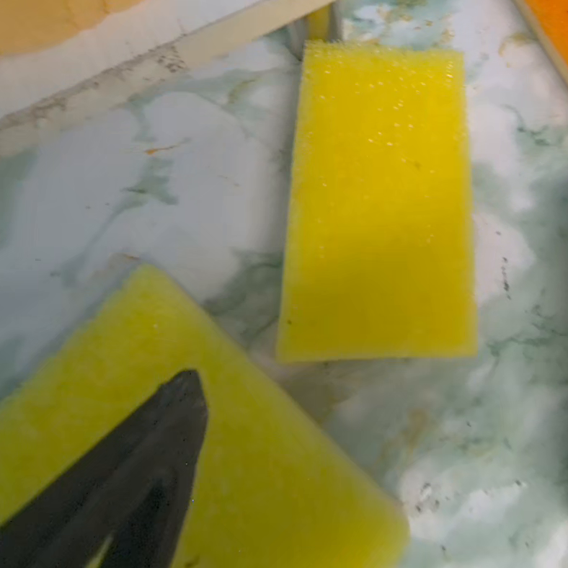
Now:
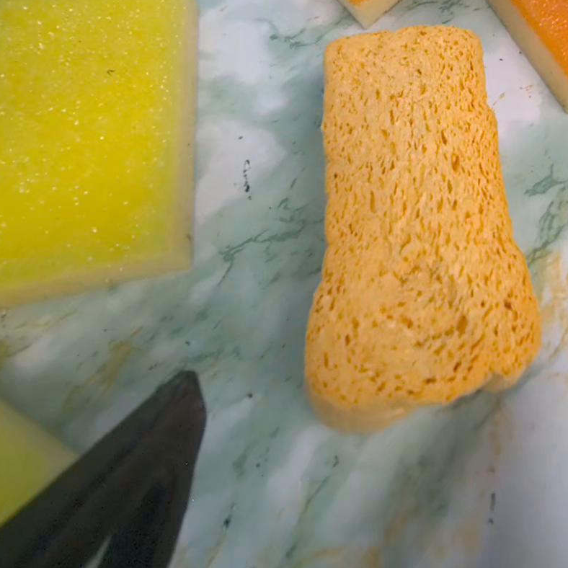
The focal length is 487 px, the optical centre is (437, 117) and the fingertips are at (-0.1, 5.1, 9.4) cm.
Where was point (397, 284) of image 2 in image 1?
out of view
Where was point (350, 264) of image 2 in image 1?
out of view
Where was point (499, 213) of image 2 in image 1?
out of view
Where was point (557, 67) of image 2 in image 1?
out of view
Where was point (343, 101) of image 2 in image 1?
out of view
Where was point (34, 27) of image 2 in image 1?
[347, 99]
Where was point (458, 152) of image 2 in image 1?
out of view
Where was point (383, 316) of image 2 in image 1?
out of view
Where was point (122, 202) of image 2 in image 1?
[441, 305]
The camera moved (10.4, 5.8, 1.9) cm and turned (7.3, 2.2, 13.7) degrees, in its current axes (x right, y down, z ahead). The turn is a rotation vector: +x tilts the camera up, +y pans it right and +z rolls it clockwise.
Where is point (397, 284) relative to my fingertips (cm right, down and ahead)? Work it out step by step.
Same point in image 1: out of view, so can't triangulate
Estimated depth ~ 12.7 cm
Right of the camera ~ -1.0 cm
Down from the camera ~ 4.1 cm
Offset = (right, down, depth) - fingertips = (-1.0, 4.1, 12.7) - (-0.1, 5.1, 9.4) = (-0.9, -1.0, 3.3) cm
If I closed now, would that point be between the fingertips? no
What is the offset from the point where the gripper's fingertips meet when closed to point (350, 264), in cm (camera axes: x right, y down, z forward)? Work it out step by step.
Same point in image 1: out of view, so can't triangulate
Estimated depth ~ 12.5 cm
Right of the camera ~ -2.2 cm
Down from the camera ~ 3.6 cm
Offset = (right, down, depth) - fingertips = (-2.2, 3.6, 12.5) - (-0.1, 5.1, 9.4) = (-2.1, -1.5, 3.1) cm
If I closed now, would that point be between the fingertips? no
